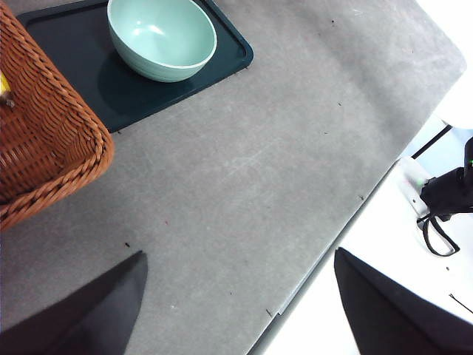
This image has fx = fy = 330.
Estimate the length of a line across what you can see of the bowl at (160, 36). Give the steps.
Actual size ≈ 11.6 cm
Edge pixels: (112, 41), (216, 41)
Apparent size = 216 - 112 = 104 px
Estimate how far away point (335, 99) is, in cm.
54.5
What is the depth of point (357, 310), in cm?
10.1
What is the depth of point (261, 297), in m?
0.354
